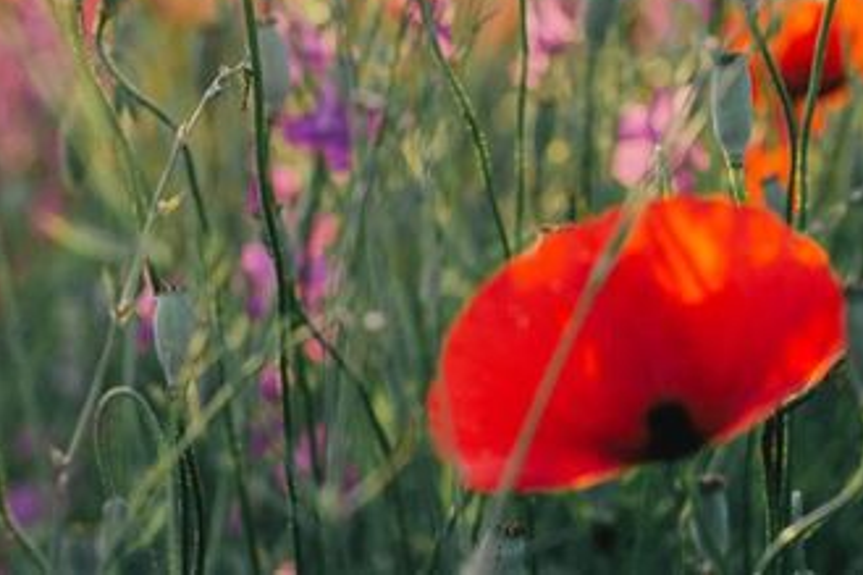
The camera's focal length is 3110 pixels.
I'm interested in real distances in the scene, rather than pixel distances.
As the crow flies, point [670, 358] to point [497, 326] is 0.03 m.
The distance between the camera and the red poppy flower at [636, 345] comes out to 0.48 m.
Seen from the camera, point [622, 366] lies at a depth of 0.48 m.
